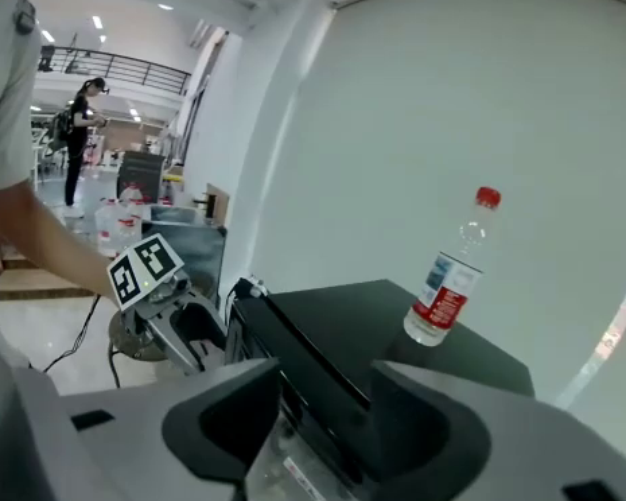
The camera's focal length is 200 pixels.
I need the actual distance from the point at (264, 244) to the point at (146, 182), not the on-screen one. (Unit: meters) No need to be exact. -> 1.8 m.
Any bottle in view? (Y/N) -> Y.
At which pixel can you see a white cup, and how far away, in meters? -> Not in frame.
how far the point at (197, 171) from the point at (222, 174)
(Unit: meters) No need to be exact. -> 1.0 m.
